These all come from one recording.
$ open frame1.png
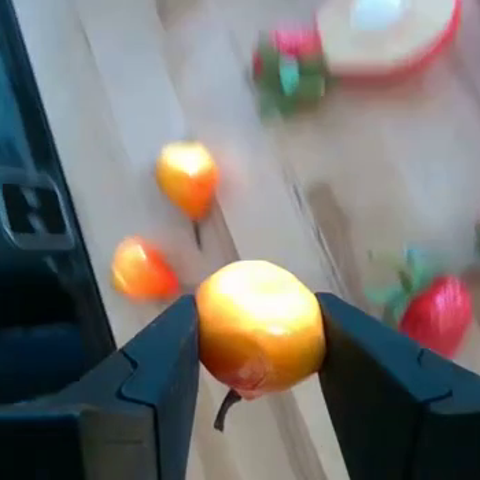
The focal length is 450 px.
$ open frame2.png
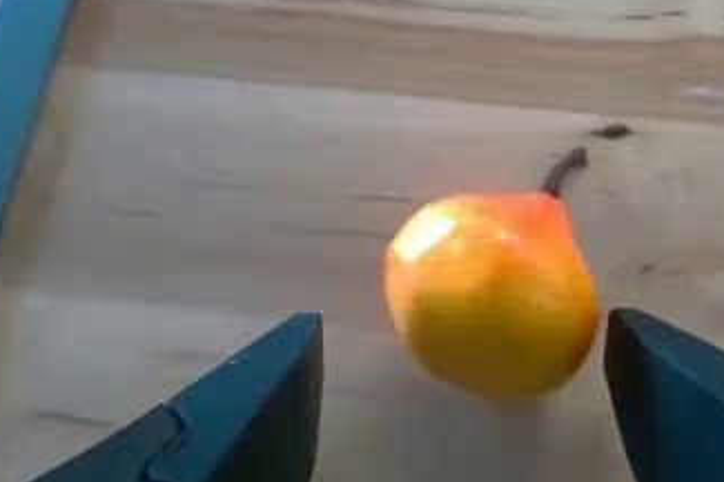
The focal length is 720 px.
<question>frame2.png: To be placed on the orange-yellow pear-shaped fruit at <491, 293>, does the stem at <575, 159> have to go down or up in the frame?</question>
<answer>Down</answer>
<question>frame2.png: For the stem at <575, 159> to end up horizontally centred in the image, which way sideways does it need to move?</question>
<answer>Left</answer>
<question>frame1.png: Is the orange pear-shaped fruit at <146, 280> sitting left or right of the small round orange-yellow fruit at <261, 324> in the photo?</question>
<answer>Left</answer>
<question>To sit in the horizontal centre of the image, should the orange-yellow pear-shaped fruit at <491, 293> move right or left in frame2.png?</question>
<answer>Left</answer>
